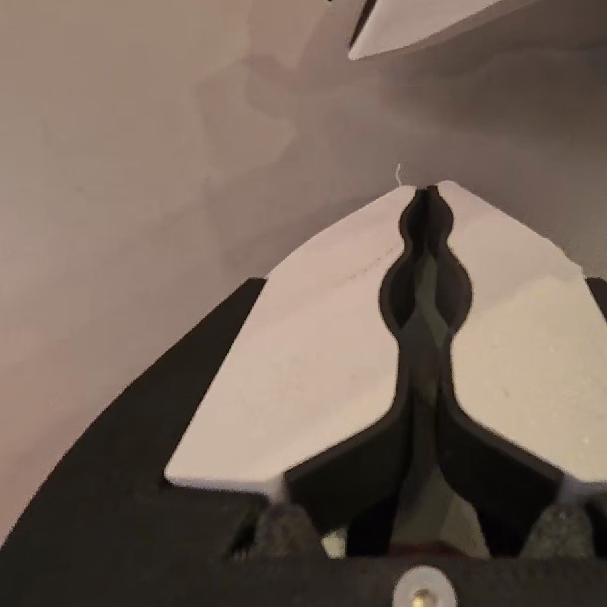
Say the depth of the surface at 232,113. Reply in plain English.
Estimated at 13.9 cm.
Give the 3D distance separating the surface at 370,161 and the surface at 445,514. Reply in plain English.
Close to 9.4 cm.
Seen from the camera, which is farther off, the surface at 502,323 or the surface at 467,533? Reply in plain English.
The surface at 467,533, it's more distant.
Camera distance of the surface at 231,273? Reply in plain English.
13.9 cm, roughly.
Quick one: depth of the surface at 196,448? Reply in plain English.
The depth is 7.5 cm.
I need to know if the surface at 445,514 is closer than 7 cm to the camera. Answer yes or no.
No.
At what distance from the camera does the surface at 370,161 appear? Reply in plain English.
14.0 cm, roughly.
